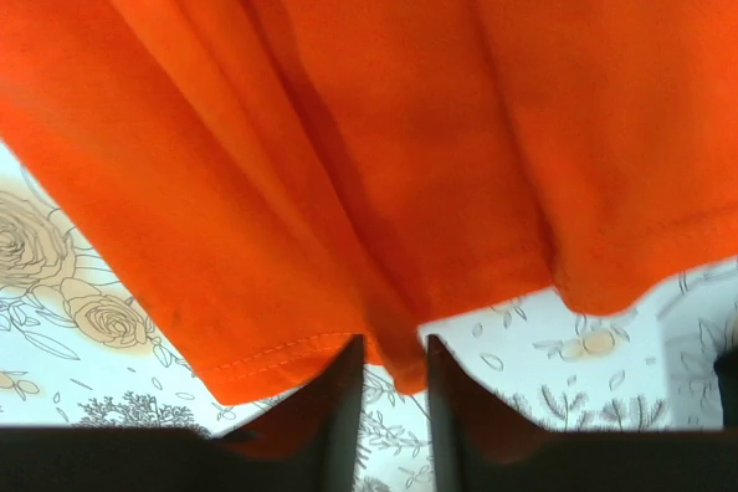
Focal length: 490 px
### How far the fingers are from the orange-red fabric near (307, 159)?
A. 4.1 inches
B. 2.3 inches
B. 2.3 inches

